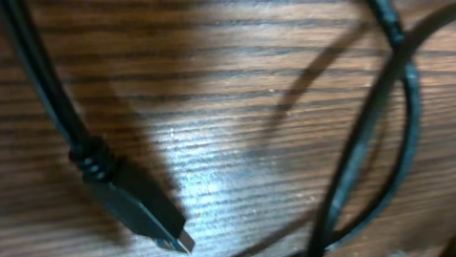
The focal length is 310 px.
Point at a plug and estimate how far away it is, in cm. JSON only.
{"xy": [123, 187], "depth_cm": 7.8}
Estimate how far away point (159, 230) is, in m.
0.088
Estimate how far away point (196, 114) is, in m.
0.085
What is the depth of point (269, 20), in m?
0.077
